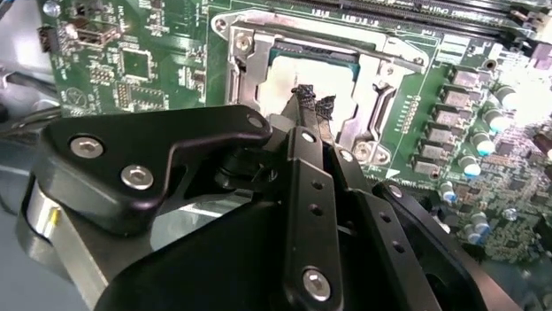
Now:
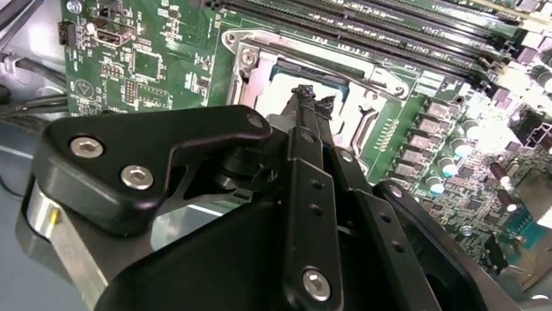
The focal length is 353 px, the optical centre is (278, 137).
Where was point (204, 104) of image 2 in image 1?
[202, 100]
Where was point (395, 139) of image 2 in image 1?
[419, 118]
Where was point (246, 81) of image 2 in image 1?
[243, 69]
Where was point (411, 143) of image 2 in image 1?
[437, 120]
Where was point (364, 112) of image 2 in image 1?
[379, 91]
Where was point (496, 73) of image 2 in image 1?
[534, 27]
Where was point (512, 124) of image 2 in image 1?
out of view
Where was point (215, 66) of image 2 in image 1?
[208, 56]
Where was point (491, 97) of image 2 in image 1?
[530, 55]
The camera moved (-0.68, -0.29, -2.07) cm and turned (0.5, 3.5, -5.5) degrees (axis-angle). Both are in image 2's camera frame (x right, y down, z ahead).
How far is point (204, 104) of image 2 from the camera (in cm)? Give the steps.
In image 1: (202, 100)
Lens distortion: small
Without the rotation = (202, 100) rotated by (-0.5, -3.5, 5.5) degrees = (183, 94)
Shift in x = 183 - 204 = -21 px
Pixels from centre = 183 - 278 = -95 px
Depth = (focal length * move right - pixels from centre * move ahead) / shift = (353 * (-0.68) - (-95) * (-2.07)) / (-21) = (-240.04 - 196.65) / (-21) = -436.69 / (-21) = 20.8 cm
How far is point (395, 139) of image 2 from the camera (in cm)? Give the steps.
In image 1: (419, 118)
Lens distortion: small
Without the rotation = (419, 118) rotated by (-0.5, -3.5, 5.5) degrees = (396, 134)
Shift in y = 134 - 139 = -5 px, too small to triangulate
Depth: about 20.3 cm
